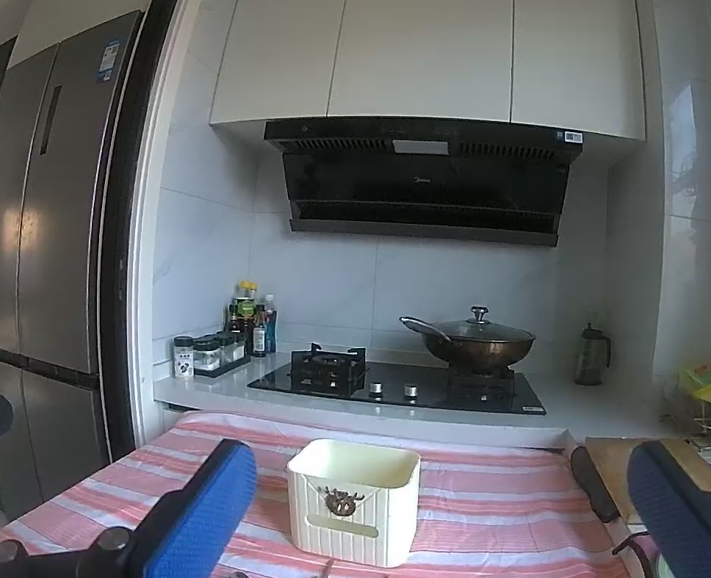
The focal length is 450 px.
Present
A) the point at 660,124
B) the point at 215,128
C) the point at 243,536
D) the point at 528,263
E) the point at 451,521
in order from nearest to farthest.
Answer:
1. the point at 243,536
2. the point at 451,521
3. the point at 660,124
4. the point at 215,128
5. the point at 528,263

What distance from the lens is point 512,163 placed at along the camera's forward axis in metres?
1.236

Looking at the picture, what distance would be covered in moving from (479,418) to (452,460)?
0.471 feet

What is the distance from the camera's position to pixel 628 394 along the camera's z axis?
1.032 metres

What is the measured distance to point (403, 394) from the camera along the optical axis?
3.731 ft

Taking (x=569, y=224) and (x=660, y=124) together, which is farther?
(x=569, y=224)

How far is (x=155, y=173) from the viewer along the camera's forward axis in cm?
105.8

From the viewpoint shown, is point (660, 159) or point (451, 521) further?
point (660, 159)

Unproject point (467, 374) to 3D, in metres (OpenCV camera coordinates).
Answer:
(0.297, 0.231, 1.169)

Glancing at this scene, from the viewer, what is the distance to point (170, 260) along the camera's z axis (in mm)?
1171

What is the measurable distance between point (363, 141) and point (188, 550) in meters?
1.263

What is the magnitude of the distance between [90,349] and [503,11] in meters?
1.485

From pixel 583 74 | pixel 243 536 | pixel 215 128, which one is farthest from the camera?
pixel 215 128

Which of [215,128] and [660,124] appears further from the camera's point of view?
[215,128]

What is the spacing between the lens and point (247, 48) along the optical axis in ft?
4.091

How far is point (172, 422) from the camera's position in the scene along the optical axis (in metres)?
1.112

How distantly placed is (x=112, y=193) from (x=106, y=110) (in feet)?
0.868

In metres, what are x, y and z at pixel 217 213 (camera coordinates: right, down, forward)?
(-0.451, -0.243, 1.405)

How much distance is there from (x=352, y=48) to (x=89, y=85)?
80.7 cm

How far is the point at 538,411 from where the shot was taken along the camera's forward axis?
99.0 cm

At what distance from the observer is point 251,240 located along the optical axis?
5.421 feet

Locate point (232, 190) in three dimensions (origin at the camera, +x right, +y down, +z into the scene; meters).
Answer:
(-0.428, -0.333, 1.484)

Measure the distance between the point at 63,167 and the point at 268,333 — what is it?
0.900m
